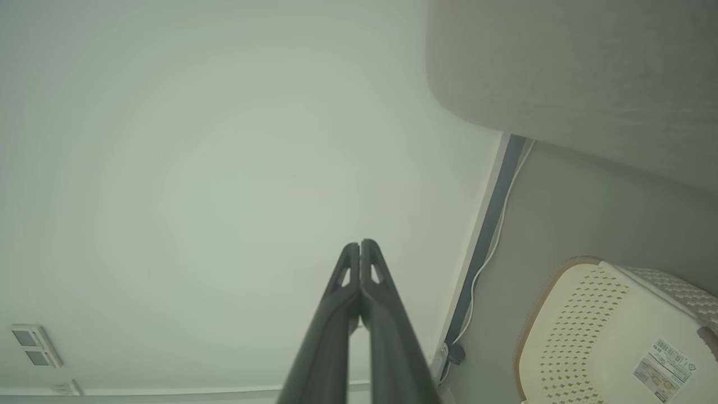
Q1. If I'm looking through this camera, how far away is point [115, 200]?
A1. Around 0.624 metres

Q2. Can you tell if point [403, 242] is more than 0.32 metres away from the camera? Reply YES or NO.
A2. YES

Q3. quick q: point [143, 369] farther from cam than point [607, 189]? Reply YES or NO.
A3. YES

